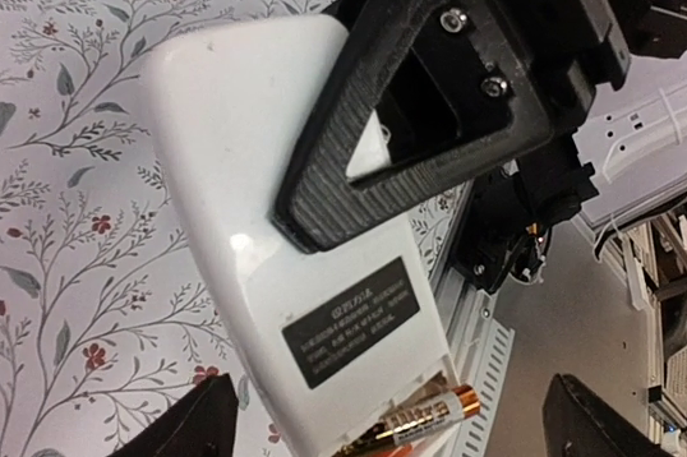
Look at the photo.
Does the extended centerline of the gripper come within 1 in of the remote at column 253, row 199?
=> No
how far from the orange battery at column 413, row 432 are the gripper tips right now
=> About 0.02 m straight-line.
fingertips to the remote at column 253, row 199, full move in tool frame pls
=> You'd move 0.03 m left, 0.05 m up and 0.01 m forward.
